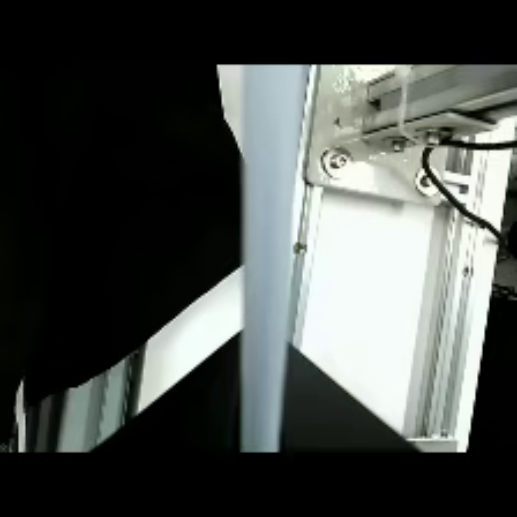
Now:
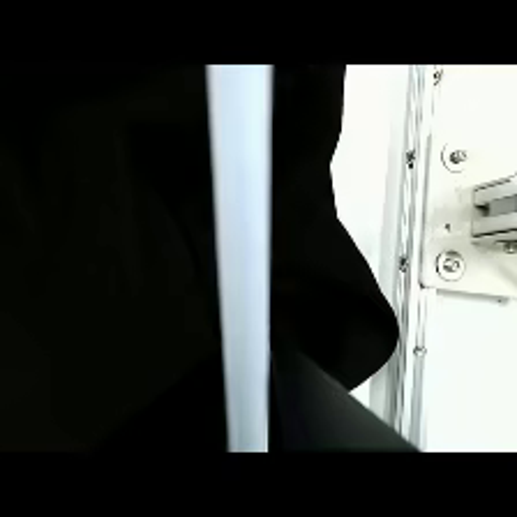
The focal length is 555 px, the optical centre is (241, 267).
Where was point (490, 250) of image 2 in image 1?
[380, 148]
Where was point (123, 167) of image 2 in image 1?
out of view
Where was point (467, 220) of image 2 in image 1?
[359, 116]
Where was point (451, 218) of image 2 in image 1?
[342, 113]
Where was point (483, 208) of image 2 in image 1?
[375, 104]
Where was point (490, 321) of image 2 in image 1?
[379, 225]
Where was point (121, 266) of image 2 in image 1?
out of view
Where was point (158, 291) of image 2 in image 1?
[16, 168]
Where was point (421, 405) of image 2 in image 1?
[299, 301]
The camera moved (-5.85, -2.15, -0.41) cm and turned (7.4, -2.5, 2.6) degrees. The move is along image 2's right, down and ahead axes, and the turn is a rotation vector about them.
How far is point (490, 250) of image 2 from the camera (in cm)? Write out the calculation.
In image 1: (380, 148)
Lens distortion: small
With the camera's turn undone = (380, 148) rotated by (-7.4, 2.5, -2.6) degrees = (399, 214)
Shift in x = 399 - 490 = -91 px
Pixels from centre = 399 - 241 = 158 px
Depth = (focal length * move right - pixels from centre * move ahead) / shift = (555 * (-5.85) - 158 * (-0.41)) / (-91) = (-3246.75 - (-64.78)) / (-91) = -3181.97 / (-91) = 35.0 cm
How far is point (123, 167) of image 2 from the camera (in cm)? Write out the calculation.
In image 1: out of view, so can't triangulate
Depth by eye ≈ 29.4 cm
